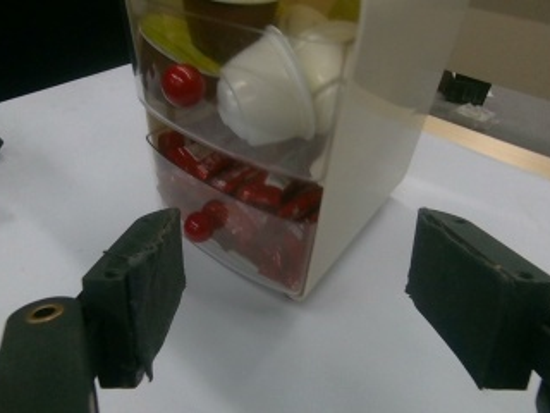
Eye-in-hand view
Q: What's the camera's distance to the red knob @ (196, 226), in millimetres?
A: 201
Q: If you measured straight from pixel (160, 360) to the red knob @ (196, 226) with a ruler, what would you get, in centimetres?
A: 7.7
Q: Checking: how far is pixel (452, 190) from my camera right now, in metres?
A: 0.340
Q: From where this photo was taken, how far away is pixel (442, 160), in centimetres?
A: 37.5
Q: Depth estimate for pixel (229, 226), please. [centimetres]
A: 21.0
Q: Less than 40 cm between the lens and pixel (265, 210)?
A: Yes
